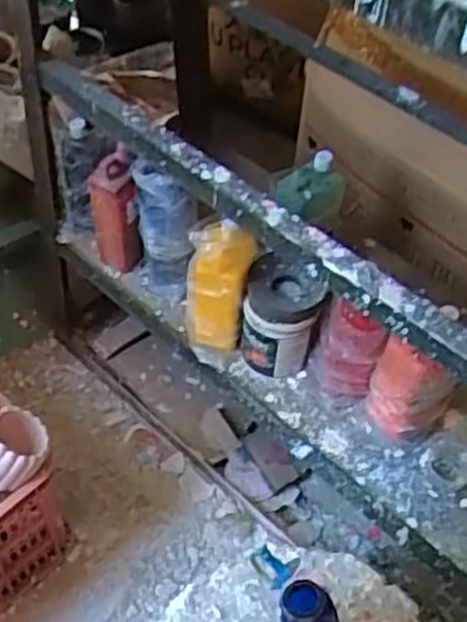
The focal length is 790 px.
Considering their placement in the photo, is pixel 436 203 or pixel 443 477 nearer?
pixel 443 477

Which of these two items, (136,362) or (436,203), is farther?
(136,362)

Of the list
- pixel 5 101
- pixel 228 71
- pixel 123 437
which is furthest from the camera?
pixel 228 71

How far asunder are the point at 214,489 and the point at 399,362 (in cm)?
54.8

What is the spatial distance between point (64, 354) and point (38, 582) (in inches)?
19.06

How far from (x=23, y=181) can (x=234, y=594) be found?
1.183m

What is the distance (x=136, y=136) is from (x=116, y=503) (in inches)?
25.98

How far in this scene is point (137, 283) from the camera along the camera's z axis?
1.347 meters

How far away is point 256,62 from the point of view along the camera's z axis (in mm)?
1807

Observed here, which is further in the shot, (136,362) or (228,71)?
(228,71)

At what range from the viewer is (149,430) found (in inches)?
59.22

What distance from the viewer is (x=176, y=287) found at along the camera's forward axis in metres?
1.321

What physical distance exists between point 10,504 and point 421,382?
1.965 feet

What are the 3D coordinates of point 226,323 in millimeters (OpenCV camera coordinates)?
(-10, 19, 1184)

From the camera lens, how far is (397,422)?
1.124m

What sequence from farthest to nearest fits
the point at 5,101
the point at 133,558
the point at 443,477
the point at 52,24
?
the point at 52,24 > the point at 5,101 > the point at 133,558 > the point at 443,477

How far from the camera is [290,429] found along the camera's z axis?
3.921ft

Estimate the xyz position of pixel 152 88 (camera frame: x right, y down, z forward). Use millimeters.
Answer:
(-174, -472, 1716)

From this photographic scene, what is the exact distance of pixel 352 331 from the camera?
3.519ft

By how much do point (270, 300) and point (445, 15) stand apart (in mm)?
531

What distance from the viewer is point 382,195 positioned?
1456 mm

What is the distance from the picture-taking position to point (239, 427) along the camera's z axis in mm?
1521

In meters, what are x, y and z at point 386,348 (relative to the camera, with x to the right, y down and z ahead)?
(0.204, 0.051, 1.070)
